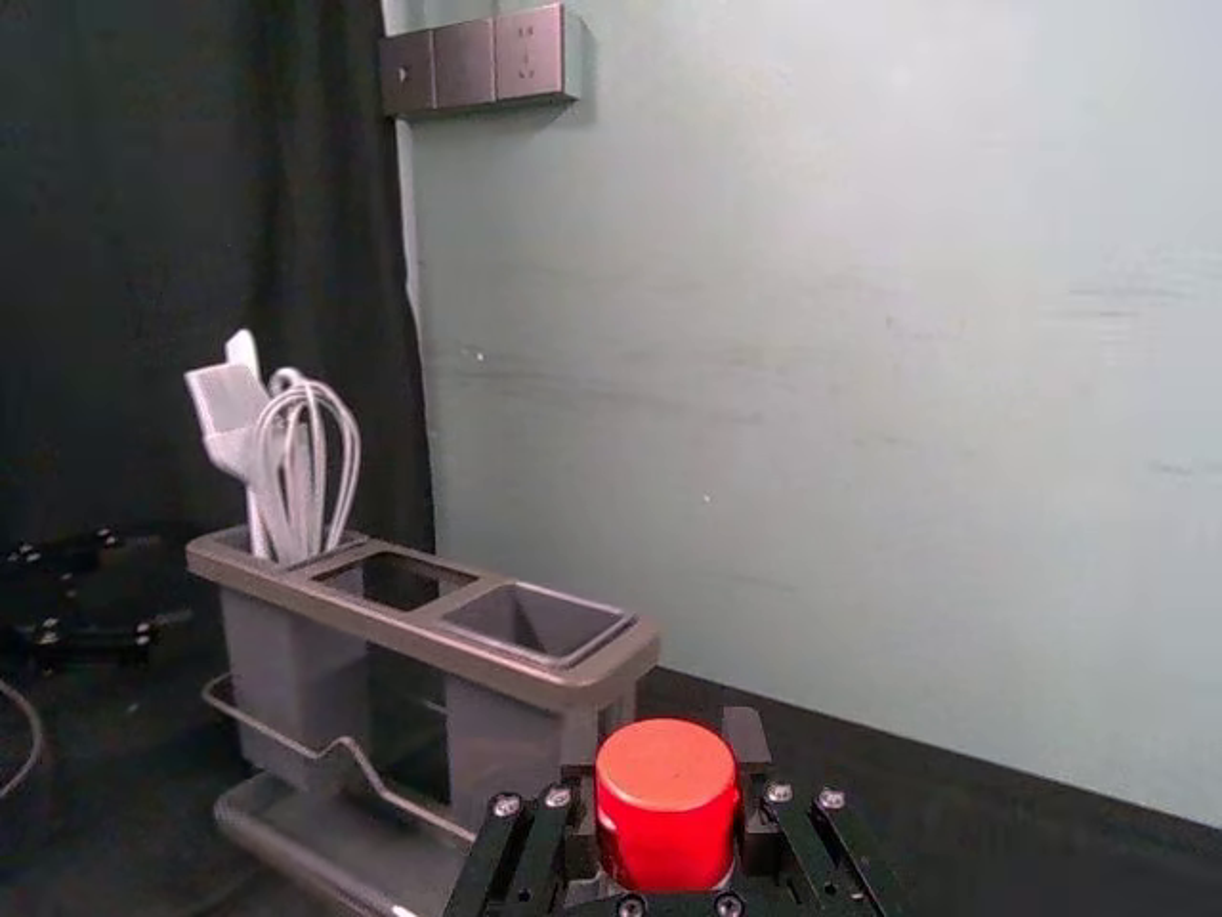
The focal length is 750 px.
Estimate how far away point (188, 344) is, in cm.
84.9
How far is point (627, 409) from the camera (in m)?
0.874
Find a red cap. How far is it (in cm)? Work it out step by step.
Position in the image: (663, 772)
Edge pixels: (596, 805), (736, 805)
Apparent size = 736 - 596 = 140 px
Actual size ≈ 2.6 cm
Distance from the camera = focal length · actual size / apparent size = 750 · 2.6 / 140 = 13.9 cm
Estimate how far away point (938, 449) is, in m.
0.717
